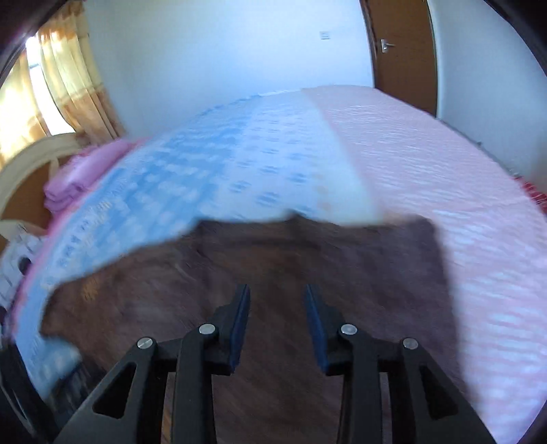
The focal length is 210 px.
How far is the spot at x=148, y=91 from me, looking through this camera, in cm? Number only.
151.7

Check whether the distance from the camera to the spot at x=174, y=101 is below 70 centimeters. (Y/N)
N.

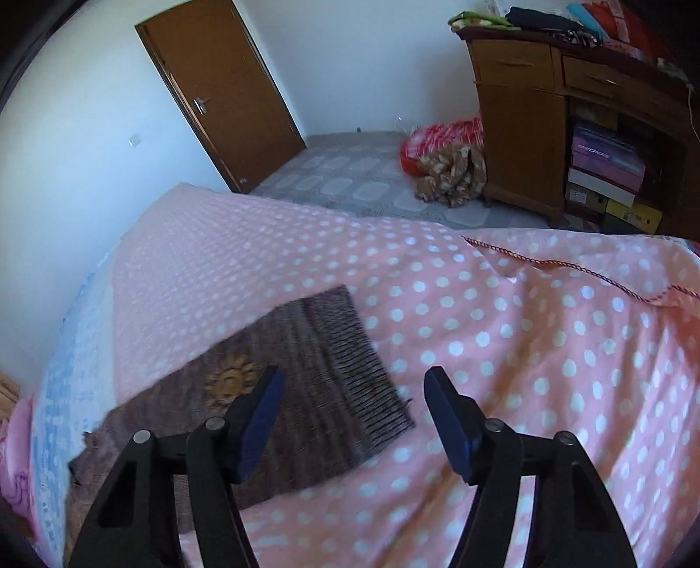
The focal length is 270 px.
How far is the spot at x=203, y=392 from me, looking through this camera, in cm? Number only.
20.0

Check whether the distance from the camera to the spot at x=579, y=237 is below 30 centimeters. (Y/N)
Y.

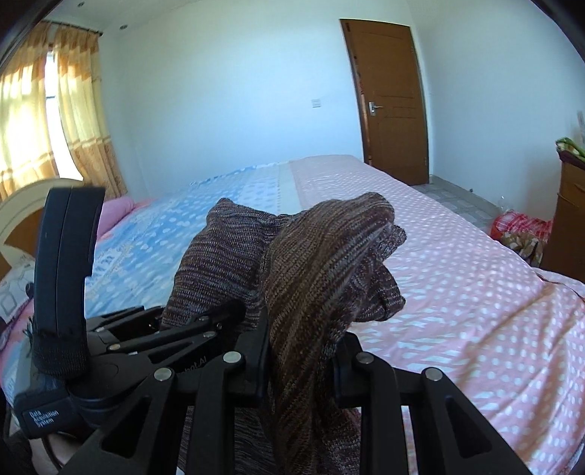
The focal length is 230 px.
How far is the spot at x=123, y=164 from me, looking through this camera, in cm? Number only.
179.9

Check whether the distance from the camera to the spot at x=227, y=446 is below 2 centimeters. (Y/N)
N.

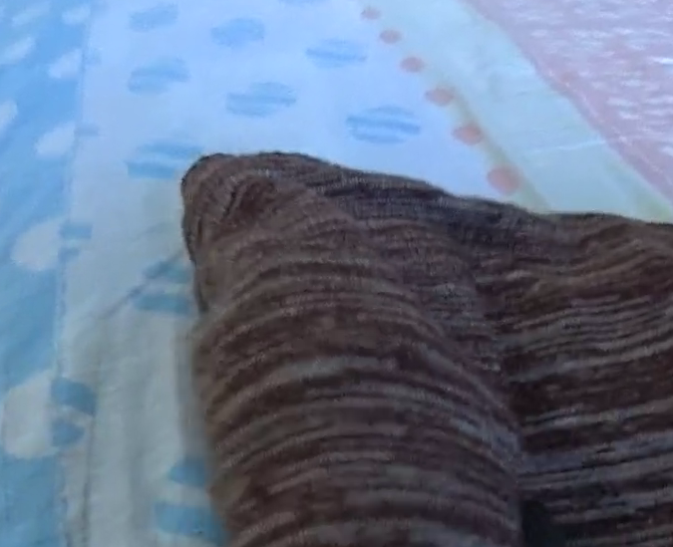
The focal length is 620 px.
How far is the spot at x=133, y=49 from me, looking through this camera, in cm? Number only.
29.7

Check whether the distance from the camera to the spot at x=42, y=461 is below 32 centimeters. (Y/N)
Y.

